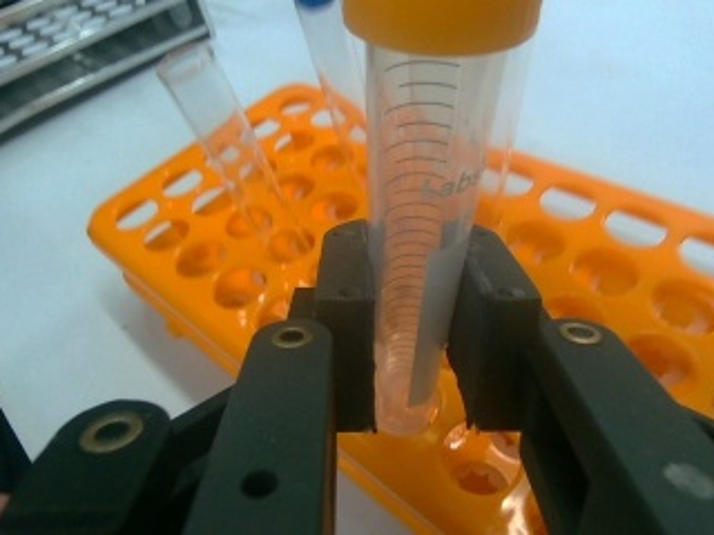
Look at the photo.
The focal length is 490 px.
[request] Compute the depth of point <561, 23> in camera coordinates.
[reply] 349 millimeters
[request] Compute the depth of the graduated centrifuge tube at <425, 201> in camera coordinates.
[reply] 71 millimeters
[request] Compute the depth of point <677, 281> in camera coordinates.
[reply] 134 millimeters
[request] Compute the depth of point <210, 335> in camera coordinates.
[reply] 150 millimeters
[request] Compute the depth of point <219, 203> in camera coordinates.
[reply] 193 millimeters
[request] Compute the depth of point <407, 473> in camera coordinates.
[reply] 110 millimeters
